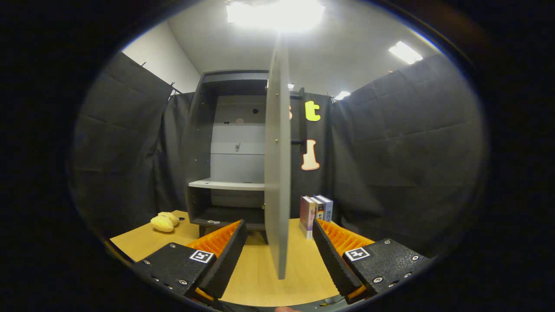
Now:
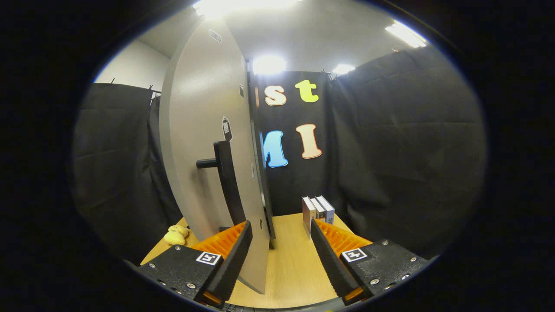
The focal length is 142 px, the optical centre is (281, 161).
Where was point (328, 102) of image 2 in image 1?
[329, 122]
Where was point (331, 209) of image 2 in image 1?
[330, 202]
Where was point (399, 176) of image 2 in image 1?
[391, 184]
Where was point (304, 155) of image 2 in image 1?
[303, 167]
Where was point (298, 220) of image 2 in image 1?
[293, 222]
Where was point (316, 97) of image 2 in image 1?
[318, 117]
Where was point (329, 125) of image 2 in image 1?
[328, 142]
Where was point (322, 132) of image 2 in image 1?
[321, 148]
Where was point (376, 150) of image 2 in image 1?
[369, 162]
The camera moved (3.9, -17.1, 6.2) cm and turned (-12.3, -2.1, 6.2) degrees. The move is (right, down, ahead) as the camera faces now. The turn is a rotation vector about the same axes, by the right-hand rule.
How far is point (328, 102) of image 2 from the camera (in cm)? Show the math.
In image 1: (329, 122)
Lens distortion: too large to triangulate
Estimated depth ≈ 111.5 cm
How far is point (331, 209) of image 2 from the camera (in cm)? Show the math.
In image 1: (330, 202)
Lens distortion: too large to triangulate
Estimated depth ≈ 52.6 cm
